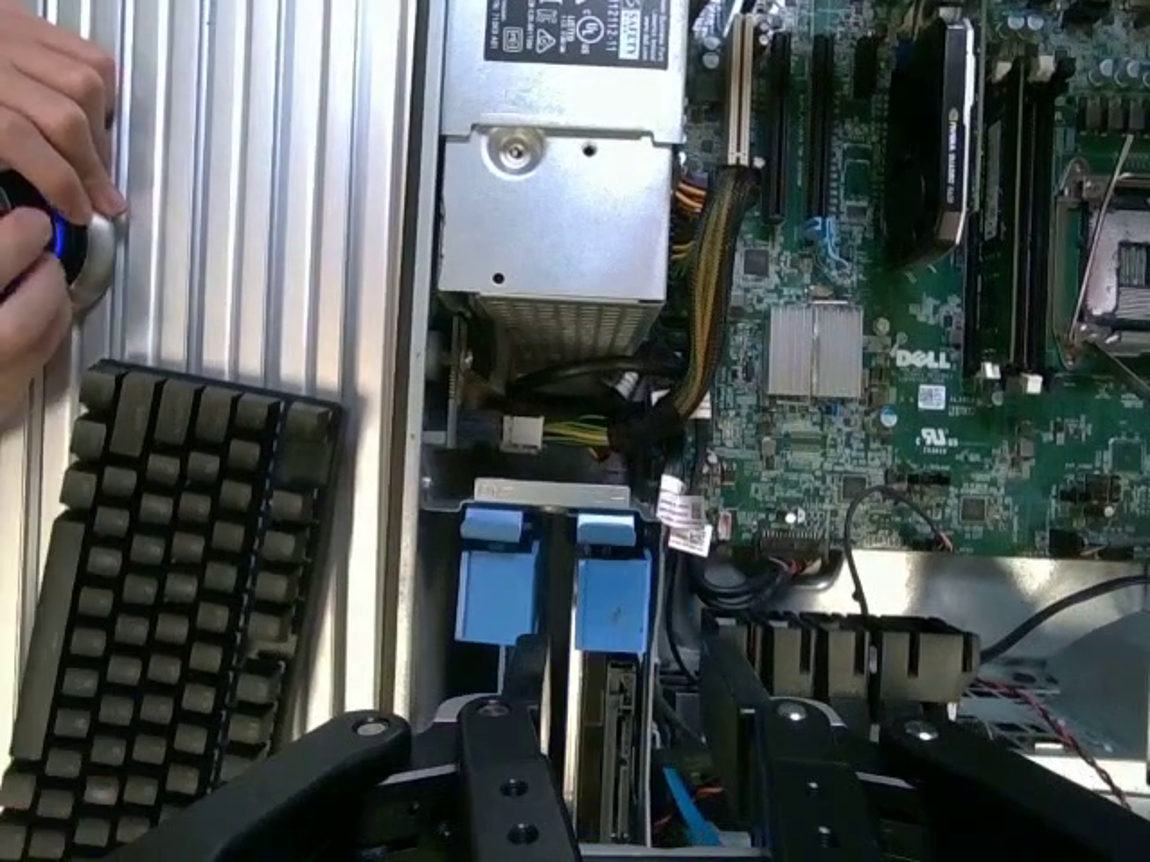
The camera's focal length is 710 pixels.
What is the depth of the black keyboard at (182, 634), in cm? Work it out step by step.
True size: about 12.0 cm
Edges: (38, 605), (294, 657)
Size in pixels = sqrt((294 - 38)^2 + (657 - 605)^2) = 261 px
Depth = focal length * true size / size in pixels = 710 * 12.0 / 261 = 32.6 cm
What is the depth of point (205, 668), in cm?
32.6
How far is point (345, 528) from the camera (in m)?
0.362
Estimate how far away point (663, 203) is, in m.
0.194
